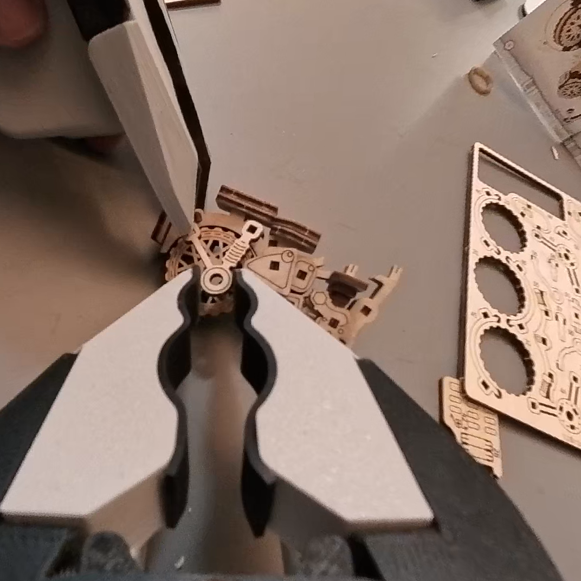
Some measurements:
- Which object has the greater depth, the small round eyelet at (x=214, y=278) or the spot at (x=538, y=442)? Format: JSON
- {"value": "spot at (x=538, y=442)"}
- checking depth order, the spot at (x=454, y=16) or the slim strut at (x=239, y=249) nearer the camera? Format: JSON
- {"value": "slim strut at (x=239, y=249)"}
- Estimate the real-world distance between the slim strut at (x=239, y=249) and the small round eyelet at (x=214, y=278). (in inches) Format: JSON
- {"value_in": 0.5}
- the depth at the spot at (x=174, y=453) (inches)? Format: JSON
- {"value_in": 2.7}
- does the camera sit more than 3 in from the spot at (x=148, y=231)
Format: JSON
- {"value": true}
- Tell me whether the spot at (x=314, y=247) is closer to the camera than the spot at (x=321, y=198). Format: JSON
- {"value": true}
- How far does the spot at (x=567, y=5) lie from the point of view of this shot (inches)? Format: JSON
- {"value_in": 12.5}
